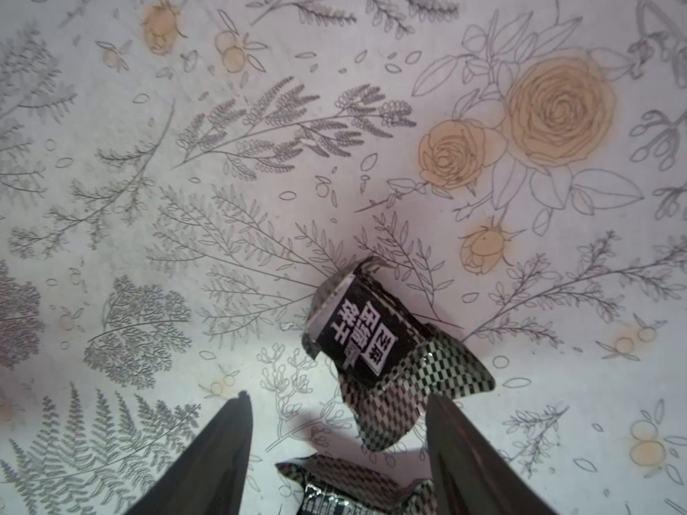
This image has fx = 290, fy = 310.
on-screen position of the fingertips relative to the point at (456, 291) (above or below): below
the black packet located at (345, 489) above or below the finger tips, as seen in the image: below
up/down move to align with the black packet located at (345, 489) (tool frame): down by 0.06 m
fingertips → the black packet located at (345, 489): 0.06 m
